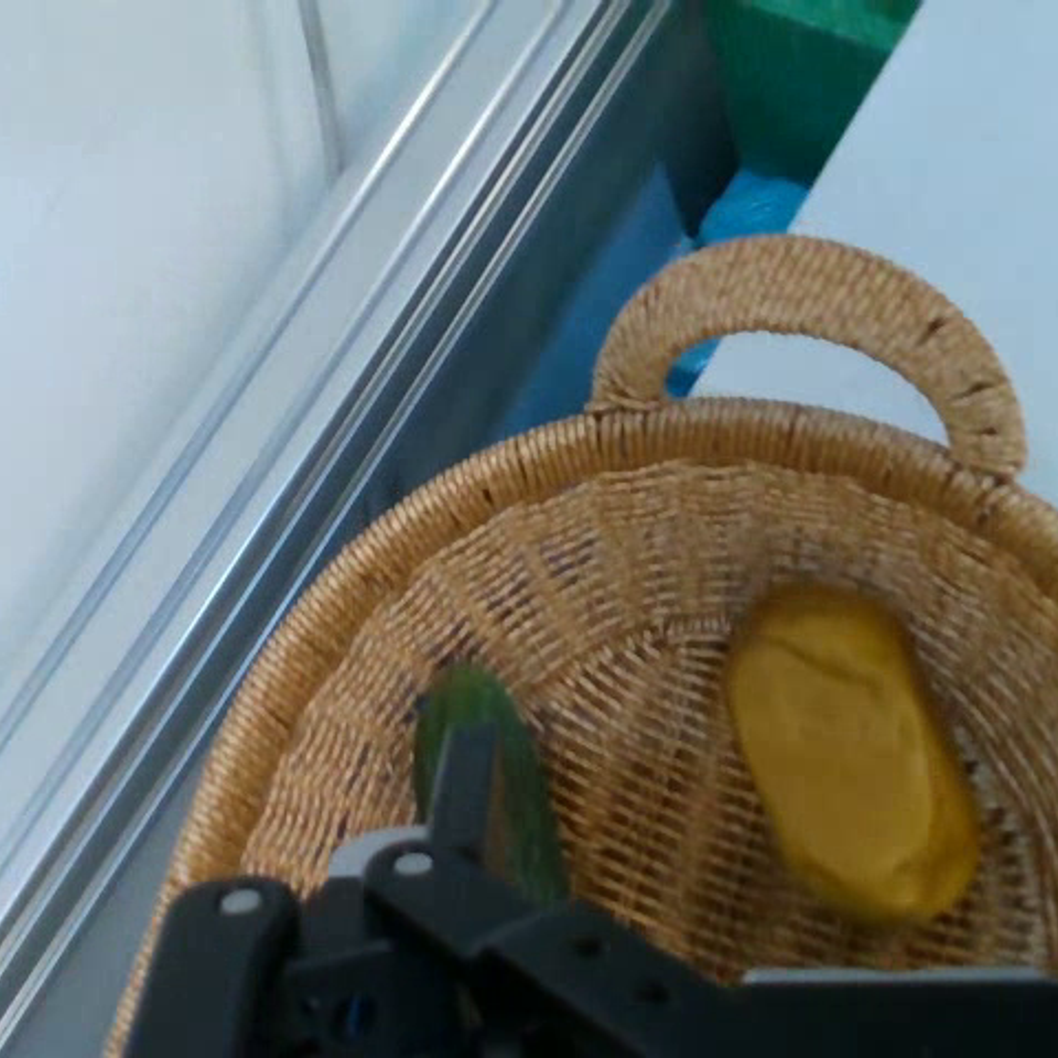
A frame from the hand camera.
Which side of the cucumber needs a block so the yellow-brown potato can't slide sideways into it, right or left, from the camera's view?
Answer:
right
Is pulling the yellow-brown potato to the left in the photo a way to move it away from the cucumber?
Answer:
no
